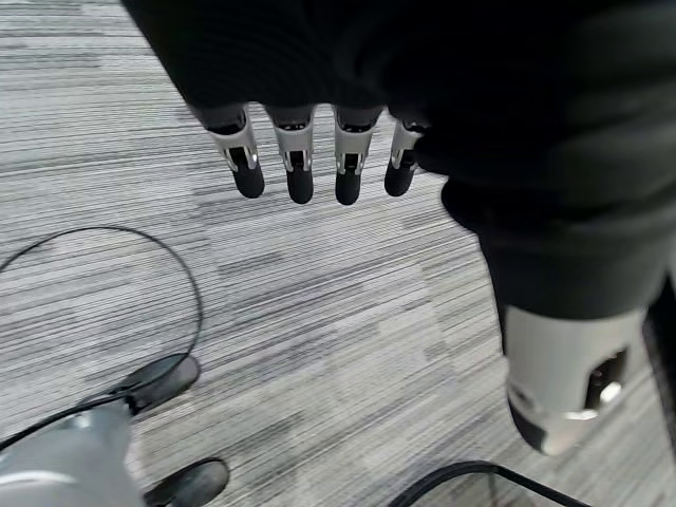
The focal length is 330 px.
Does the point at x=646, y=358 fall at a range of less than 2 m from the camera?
yes
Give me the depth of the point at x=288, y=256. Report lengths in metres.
approx. 0.655 m
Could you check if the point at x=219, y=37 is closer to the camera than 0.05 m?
no
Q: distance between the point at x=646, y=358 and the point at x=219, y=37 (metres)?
approx. 1.594 m
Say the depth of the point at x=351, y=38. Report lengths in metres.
approx. 0.060 m
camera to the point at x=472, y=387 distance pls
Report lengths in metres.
approx. 0.811 m
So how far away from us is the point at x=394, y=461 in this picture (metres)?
approx. 0.698 m
